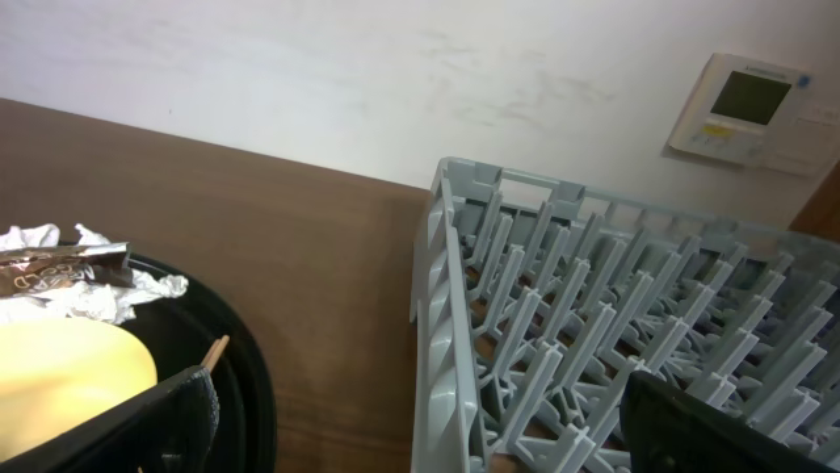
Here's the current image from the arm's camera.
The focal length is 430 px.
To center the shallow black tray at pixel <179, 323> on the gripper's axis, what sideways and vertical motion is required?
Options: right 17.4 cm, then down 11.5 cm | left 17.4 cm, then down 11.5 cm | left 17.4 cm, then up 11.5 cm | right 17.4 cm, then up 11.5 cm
left 17.4 cm, then down 11.5 cm
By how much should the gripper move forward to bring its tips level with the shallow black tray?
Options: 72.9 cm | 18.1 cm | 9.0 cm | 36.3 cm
18.1 cm
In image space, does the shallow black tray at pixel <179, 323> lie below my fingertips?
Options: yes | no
no
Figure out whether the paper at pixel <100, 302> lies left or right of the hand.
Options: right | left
left
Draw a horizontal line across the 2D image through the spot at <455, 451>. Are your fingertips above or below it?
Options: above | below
above
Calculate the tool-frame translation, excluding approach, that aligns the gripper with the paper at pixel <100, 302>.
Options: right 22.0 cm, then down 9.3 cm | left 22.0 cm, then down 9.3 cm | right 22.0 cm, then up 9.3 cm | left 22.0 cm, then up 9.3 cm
left 22.0 cm, then down 9.3 cm
